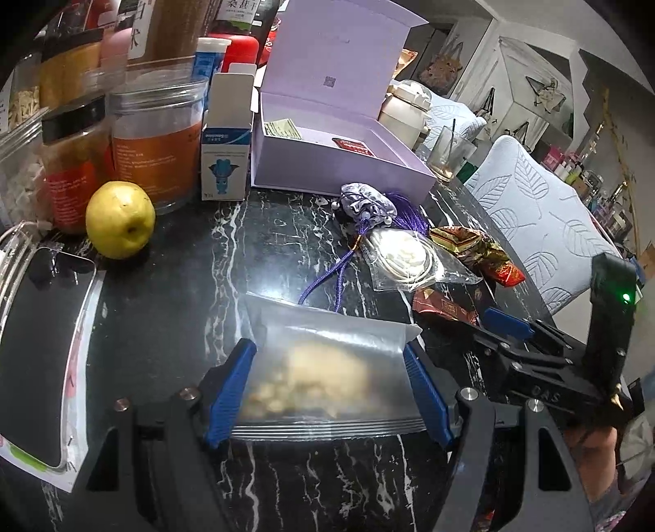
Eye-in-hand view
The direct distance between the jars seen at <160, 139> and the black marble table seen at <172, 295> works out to 11 centimetres.
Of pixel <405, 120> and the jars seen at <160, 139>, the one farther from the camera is pixel <405, 120>.
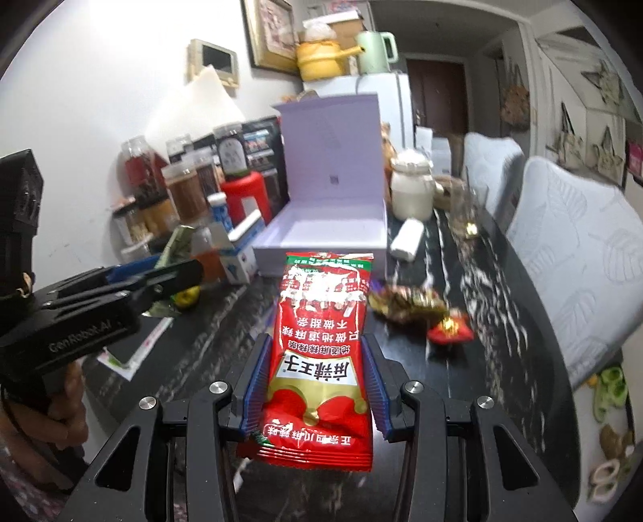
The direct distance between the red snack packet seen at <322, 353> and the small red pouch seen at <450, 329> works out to 20 centimetres.
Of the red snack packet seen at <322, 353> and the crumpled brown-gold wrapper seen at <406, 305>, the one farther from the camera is the crumpled brown-gold wrapper.
